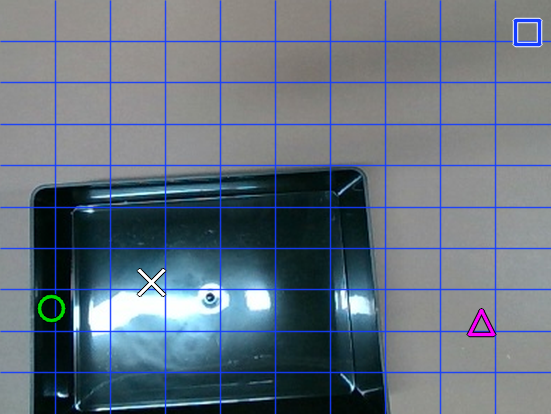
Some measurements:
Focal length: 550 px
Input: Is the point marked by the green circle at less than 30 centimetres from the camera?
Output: No
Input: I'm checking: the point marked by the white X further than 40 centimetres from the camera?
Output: Yes
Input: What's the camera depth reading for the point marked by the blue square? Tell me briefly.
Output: 66 centimetres from the camera.
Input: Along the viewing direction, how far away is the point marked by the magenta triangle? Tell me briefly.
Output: It's about 63 centimetres away.
